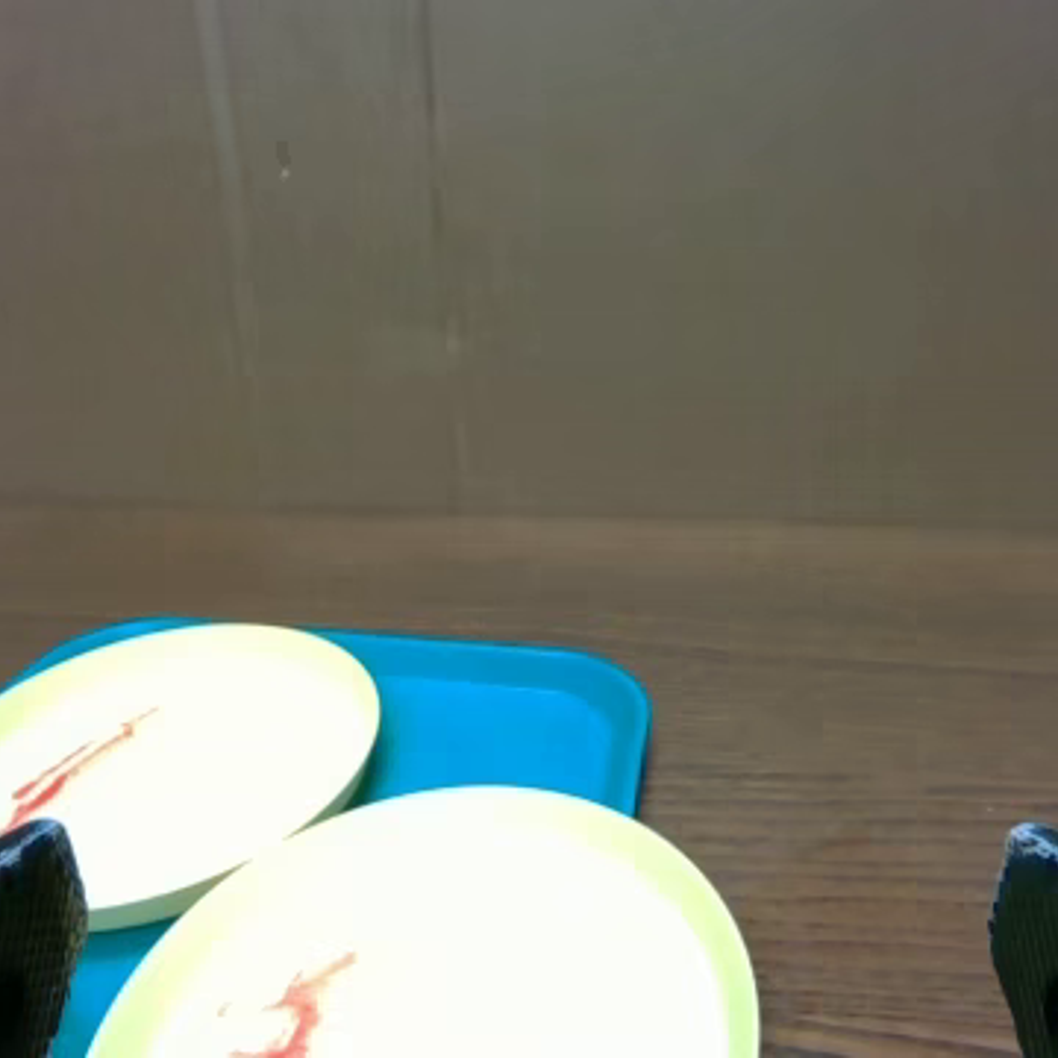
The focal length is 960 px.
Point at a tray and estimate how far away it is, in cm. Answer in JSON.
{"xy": [504, 715], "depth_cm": 42.7}
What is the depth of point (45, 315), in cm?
65.9
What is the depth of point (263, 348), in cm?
63.5
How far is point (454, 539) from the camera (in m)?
0.61
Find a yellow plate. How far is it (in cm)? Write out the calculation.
Position in the image: (477, 921)
Edge pixels: (177, 922), (733, 922)
Size in pixels = 733 - 177 = 556 px
Real size ≈ 17.3 cm
Depth = focal length * real size / size in pixels = 960 * 17.3 / 556 = 29.9 cm
